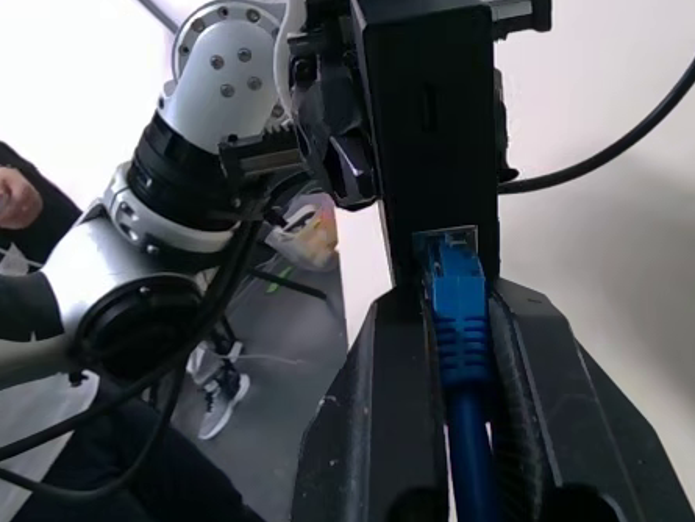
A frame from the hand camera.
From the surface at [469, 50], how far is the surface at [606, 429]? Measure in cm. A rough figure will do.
Approximately 5 centimetres.
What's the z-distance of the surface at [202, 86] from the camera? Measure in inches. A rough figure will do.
10 inches.
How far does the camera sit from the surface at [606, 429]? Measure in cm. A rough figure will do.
Its depth is about 6 centimetres.
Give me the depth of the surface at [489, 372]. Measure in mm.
It's about 78 millimetres away.
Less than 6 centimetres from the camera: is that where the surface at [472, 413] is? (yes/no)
no
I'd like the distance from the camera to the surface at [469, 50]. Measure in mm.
Roughly 88 millimetres from the viewpoint.
